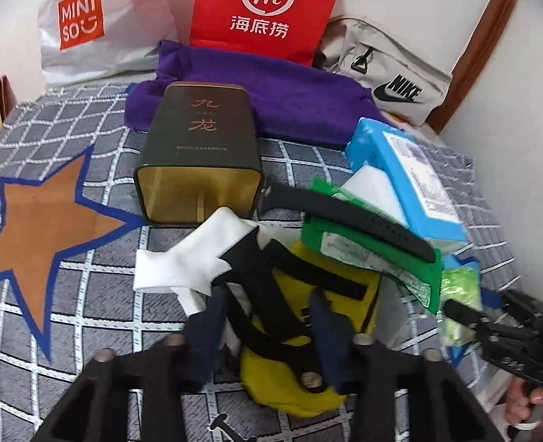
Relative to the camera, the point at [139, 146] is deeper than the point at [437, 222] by 3.0 centimeters.
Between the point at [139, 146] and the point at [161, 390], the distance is 22.0 centimeters.
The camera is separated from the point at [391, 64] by 36.6 centimeters.
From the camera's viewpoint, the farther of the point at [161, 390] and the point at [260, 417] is the point at [260, 417].
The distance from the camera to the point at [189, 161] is 12.9 centimeters.
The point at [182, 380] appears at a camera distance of 5.9 centimeters.
